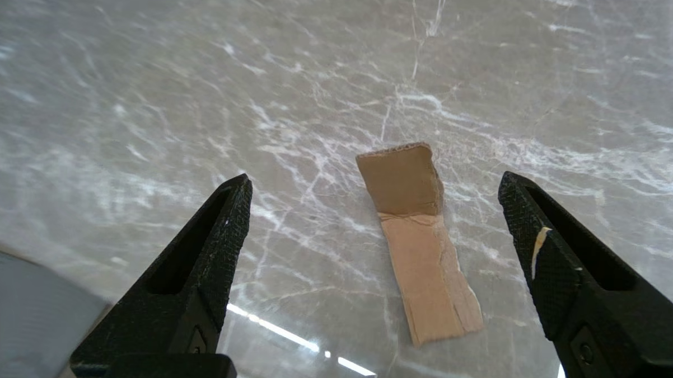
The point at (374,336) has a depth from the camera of 8 inches.
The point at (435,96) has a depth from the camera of 11 inches.
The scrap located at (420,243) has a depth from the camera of 9 inches.
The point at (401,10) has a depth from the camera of 13 inches.
